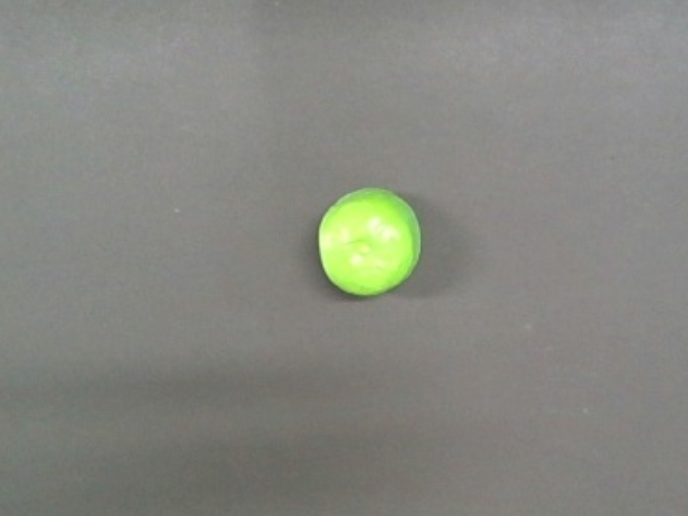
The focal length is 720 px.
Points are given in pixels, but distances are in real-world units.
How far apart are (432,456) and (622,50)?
35.5cm

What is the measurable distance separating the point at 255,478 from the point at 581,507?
28.3 centimetres

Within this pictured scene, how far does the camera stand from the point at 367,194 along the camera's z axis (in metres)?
0.52

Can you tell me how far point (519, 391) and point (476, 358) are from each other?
46mm

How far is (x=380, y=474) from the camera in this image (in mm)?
599

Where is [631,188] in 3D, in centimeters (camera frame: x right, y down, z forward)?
(22.2, -5.4, 53.6)

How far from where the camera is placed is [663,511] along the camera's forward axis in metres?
0.57

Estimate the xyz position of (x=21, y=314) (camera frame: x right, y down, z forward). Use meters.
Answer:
(-0.263, 0.048, 0.614)

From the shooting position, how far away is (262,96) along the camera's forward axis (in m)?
0.56

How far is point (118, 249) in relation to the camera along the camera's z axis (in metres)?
0.59

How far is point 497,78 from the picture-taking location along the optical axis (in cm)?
53.7

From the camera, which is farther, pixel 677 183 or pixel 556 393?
pixel 556 393

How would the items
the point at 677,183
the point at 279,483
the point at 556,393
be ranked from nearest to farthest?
1. the point at 677,183
2. the point at 556,393
3. the point at 279,483

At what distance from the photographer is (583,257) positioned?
1.802 ft

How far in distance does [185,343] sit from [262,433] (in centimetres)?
9.9

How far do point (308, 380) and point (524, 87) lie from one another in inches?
11.36

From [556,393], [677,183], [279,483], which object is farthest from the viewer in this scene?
[279,483]

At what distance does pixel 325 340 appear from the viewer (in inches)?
23.07

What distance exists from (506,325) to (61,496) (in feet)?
1.36

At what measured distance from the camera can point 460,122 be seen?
546 mm

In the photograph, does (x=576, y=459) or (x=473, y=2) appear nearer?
(x=473, y=2)

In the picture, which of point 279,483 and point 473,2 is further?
point 279,483

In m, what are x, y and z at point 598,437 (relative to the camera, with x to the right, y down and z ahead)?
(0.213, 0.151, 0.570)
